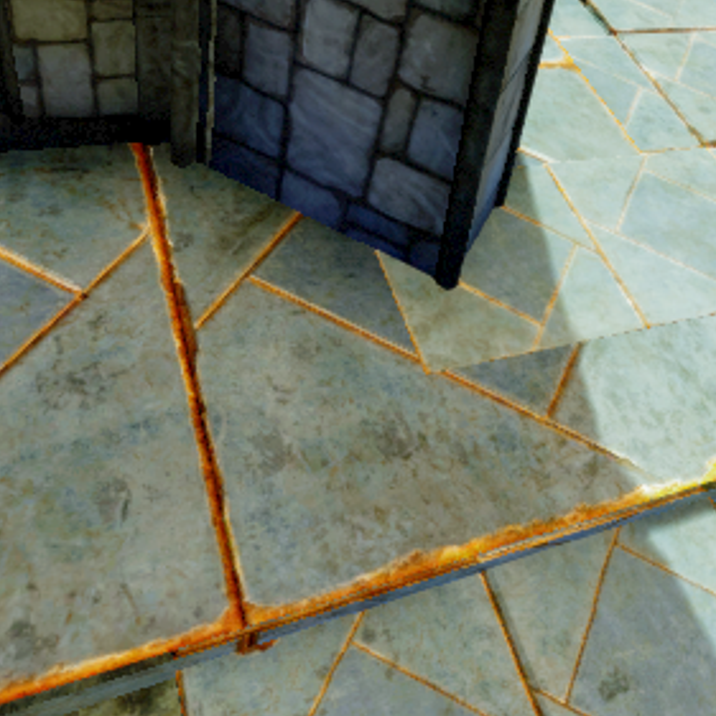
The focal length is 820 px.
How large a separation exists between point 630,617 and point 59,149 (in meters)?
3.15

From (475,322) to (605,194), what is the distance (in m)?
1.25

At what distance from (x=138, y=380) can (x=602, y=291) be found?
83.8 inches

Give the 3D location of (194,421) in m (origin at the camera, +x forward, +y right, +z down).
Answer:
(3.17, -0.59, 0.21)

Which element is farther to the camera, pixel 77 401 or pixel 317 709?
pixel 77 401

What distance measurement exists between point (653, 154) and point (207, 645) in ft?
11.3

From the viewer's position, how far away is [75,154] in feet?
12.5

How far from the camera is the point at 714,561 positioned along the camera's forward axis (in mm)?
3305

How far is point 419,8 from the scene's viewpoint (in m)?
2.74

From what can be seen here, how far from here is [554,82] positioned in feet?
15.6

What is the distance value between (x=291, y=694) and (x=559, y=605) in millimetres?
995

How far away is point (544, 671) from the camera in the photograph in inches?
118

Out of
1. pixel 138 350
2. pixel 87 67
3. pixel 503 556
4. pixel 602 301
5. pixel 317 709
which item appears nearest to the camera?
pixel 317 709

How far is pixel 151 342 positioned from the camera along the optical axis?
3326mm

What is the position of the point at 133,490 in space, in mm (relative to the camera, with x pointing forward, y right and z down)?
(2993, -753, 423)

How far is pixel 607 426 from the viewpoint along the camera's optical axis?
3.43 m

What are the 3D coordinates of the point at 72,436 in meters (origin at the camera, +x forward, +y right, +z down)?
(3.07, -0.99, 0.25)

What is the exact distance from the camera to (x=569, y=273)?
387 centimetres

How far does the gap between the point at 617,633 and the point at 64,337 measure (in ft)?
7.69

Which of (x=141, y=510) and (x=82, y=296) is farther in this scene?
(x=82, y=296)

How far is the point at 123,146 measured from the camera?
389 centimetres

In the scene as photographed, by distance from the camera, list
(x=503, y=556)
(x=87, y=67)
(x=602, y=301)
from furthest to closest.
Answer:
1. (x=602, y=301)
2. (x=87, y=67)
3. (x=503, y=556)
